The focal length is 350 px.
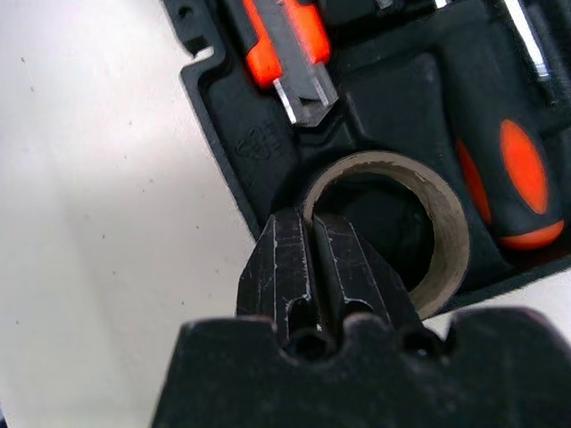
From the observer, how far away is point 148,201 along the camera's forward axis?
0.440ft

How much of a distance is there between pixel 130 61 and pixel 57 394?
5.12 inches

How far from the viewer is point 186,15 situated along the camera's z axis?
116mm

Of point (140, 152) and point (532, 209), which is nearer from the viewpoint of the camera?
point (532, 209)

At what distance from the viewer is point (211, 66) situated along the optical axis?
4.46 inches

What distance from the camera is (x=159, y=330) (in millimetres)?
131

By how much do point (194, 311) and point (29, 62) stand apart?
0.117 m

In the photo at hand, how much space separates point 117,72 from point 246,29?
57 millimetres

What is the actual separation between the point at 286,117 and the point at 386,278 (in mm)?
67

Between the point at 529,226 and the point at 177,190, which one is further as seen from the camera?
the point at 177,190

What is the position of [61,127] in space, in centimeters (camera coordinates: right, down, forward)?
(-8.6, -3.3, 13.6)

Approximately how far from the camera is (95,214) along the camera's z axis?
0.134 metres

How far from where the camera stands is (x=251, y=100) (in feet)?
0.389

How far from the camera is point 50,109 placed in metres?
0.136

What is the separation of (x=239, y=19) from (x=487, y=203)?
4.05 inches

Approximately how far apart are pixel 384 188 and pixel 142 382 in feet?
0.378

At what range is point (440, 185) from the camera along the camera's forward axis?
11.8cm

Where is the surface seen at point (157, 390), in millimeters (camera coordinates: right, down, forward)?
(-46, 67, 130)

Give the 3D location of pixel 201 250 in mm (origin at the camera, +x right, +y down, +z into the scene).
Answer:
(-30, 14, 133)

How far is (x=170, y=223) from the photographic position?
0.133m
